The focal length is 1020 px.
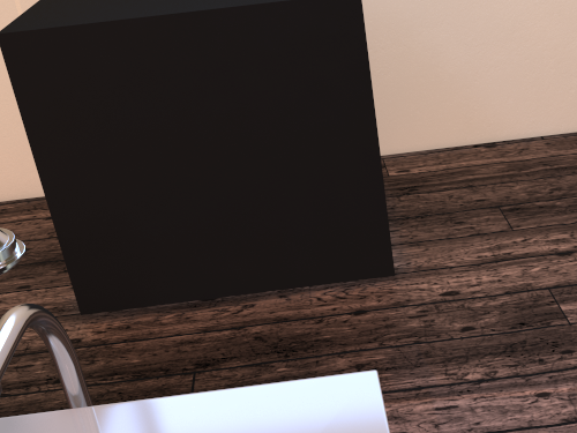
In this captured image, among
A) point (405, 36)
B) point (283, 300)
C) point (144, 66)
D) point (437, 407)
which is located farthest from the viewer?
point (405, 36)

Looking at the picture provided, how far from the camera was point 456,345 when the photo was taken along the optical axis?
94.1 inches

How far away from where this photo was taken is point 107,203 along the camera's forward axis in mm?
2700

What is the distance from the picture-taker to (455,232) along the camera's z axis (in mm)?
3041

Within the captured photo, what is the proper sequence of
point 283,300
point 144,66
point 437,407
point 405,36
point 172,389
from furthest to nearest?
point 405,36
point 283,300
point 144,66
point 172,389
point 437,407

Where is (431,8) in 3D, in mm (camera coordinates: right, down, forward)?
(503, -730, 3625)

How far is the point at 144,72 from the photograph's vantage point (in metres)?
2.56

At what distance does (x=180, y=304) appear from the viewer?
2.82 metres

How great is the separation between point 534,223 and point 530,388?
952 millimetres

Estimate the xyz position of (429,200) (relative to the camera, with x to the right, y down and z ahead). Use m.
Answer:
(0.46, -0.05, 3.32)

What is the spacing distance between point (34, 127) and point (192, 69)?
420mm

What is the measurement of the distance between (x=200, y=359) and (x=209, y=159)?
0.52m

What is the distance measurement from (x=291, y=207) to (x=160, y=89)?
1.48 ft

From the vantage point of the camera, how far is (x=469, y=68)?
371cm

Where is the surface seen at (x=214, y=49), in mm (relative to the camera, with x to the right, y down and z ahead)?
(-178, -405, 2544)

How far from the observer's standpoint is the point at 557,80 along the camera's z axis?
3.73m

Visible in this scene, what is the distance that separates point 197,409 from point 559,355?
4.86 ft

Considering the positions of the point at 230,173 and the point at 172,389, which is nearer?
the point at 172,389

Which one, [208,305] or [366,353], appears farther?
[208,305]

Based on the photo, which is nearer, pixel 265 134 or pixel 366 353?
pixel 366 353

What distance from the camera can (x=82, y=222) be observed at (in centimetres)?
272

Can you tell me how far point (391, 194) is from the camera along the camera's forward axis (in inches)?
135

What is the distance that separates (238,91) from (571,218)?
111 cm
